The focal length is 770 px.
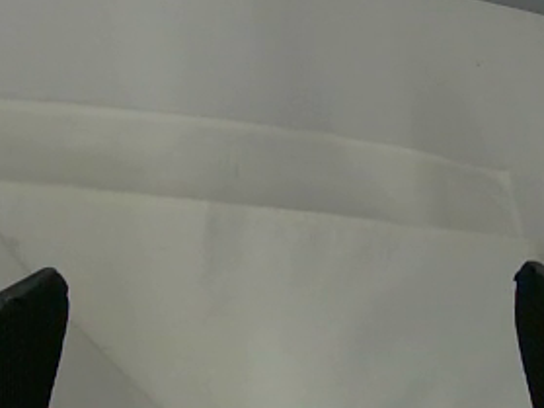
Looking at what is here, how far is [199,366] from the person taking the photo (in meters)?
0.519

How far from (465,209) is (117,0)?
34.1cm

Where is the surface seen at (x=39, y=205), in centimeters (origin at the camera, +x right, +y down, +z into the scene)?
(-15.3, 0.1, 50.9)

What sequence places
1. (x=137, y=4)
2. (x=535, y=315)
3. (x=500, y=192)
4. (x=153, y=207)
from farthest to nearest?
1. (x=500, y=192)
2. (x=137, y=4)
3. (x=153, y=207)
4. (x=535, y=315)

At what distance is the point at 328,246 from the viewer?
0.595 meters

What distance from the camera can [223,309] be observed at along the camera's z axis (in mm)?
539

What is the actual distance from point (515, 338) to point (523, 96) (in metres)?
0.253

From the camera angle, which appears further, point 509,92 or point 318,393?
point 509,92

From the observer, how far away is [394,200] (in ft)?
2.096

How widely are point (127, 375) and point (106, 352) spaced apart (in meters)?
0.020

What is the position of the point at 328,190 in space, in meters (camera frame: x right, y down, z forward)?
(0.046, -0.011, 0.614)

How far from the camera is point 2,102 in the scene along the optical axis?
0.521m

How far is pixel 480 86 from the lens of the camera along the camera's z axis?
2.409 feet

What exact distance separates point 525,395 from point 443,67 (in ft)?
1.003

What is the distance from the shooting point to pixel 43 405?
139 millimetres

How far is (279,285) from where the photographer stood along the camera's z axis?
56.5cm

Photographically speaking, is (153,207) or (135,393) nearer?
(135,393)

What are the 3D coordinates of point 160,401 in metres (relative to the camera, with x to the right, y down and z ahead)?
(-0.072, 0.127, 0.500)

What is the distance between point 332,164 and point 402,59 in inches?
5.76

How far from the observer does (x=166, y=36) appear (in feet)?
1.958

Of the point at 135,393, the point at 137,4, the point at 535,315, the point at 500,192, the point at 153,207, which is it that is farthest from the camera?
the point at 500,192

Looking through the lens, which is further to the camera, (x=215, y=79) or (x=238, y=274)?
(x=215, y=79)

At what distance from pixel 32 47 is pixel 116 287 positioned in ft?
0.598
